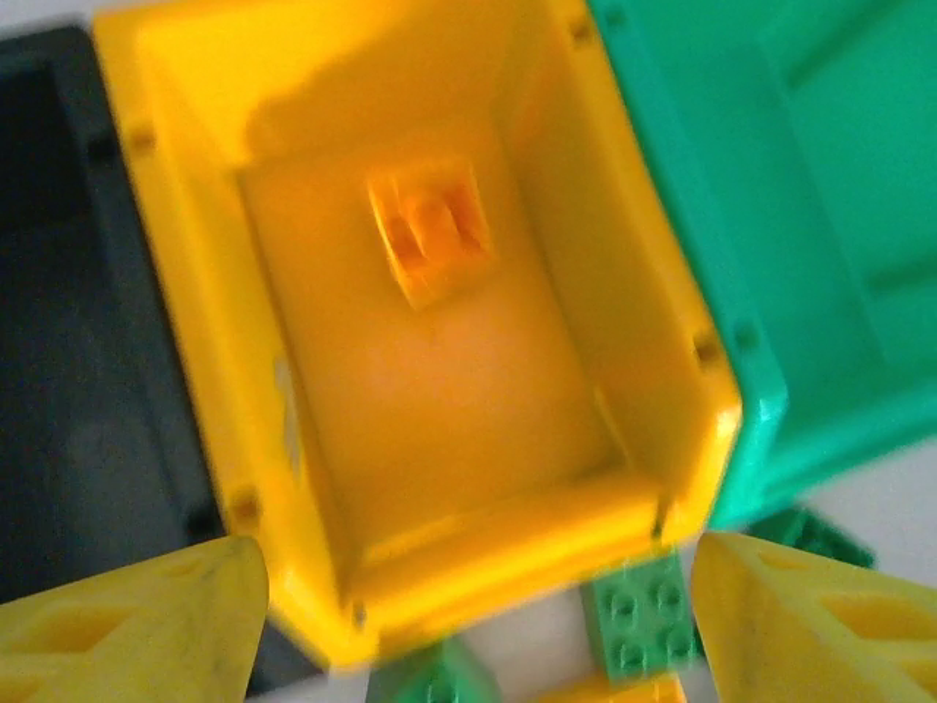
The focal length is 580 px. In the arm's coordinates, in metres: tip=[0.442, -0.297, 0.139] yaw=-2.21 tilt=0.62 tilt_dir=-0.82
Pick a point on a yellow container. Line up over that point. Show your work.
Yellow container: pixel (463, 384)
Spot straight below the gripper: (440, 501)
Gap right in the picture ≈ 0.008 m
Gap up in the picture ≈ 0.041 m
Picture right, in the arm's axes = (cos(yaw), sin(yaw)) = (cos(-2.21), sin(-2.21)) = (-0.597, -0.803)
Picture up, in the arm's axes = (-sin(yaw), cos(yaw)) = (0.803, -0.597)
Move = gap right × picture right + gap up × picture up = 0.008 × (-0.597, -0.803) + 0.041 × (0.803, -0.597) = (0.028, -0.031) m
Target = tip + move = (0.442, -0.297) + (0.028, -0.031) = (0.470, -0.328) m
Distance to move = √(0.028² + (-0.031)²) = 0.042 m
Already lined up (within 0.02 m)? 0.042 ≥ 0.02, so no
